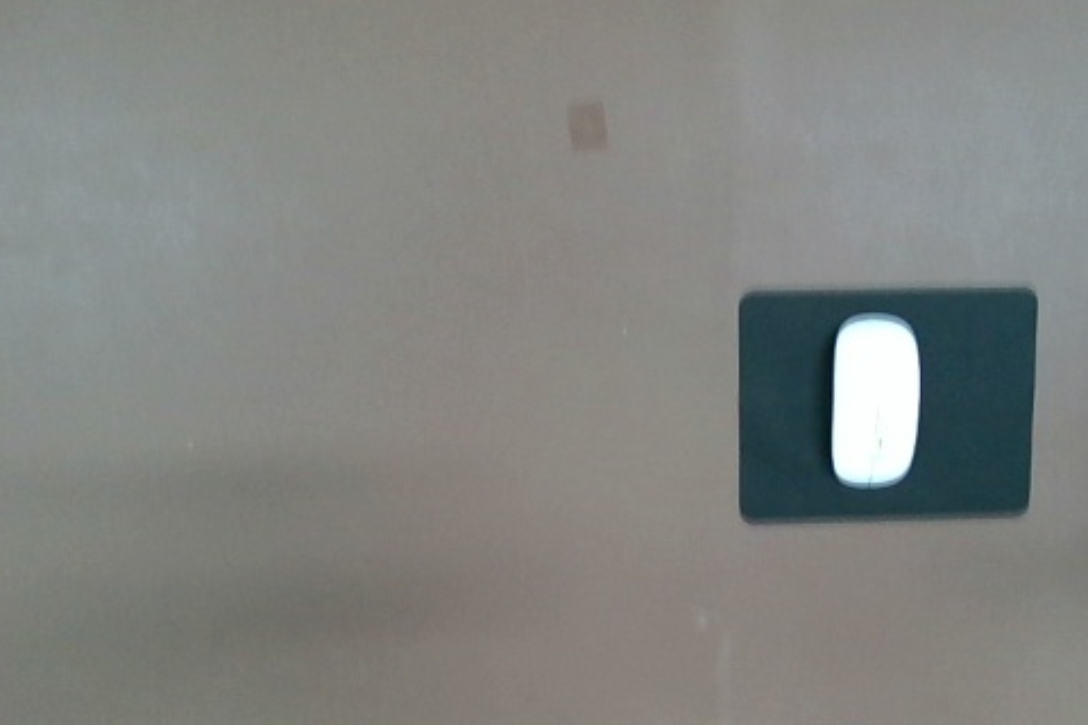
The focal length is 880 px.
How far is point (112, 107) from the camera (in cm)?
56.3
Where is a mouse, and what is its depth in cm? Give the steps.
Position in the image: (876, 402)
Edges: (872, 488), (878, 314)
Size in pixels = sqrt((878 - 872)^2 + (488 - 314)^2) = 174 px
Real size ≈ 12.2 cm
Distance = focal length * real size / size in pixels = 880 * 12.2 / 174 = 61.7 cm
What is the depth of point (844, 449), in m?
0.610
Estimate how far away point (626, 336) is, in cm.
59.7
